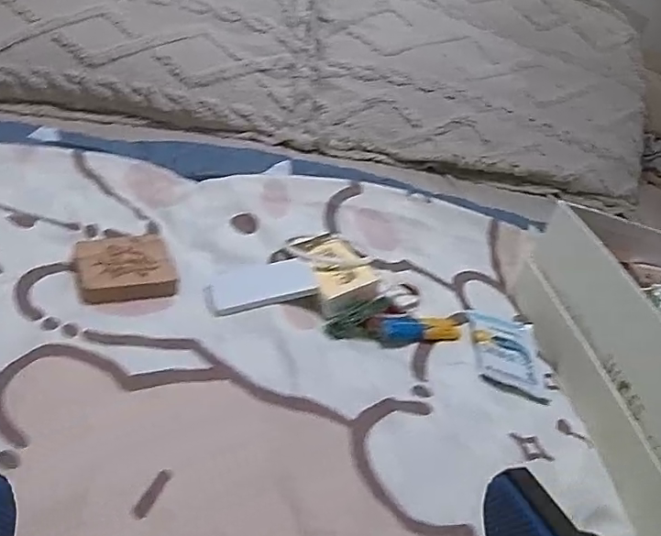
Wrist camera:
**Question:** Estimate, in the real 3D scene, the distance from the point at (348, 358) to the point at (148, 248). [cm]
**Answer:** 18.0 cm

**Question:** Which is closest to the camera between the point at (280, 474) and the point at (132, 234)?
**Answer:** the point at (280, 474)

**Question:** The point at (348, 358) is how far from the camera (cm)?
**Answer:** 40.4 cm

**Question:** Find which of the point at (148, 248) and the point at (188, 381) lies farther from the camera.
**Answer:** the point at (148, 248)

**Question:** The point at (418, 341) closer than the point at (183, 104)?
**Answer:** yes

**Question:** Report the point-to-point distance between the point at (418, 341) and the point at (280, 474). [cm]
**Answer:** 18.1 cm

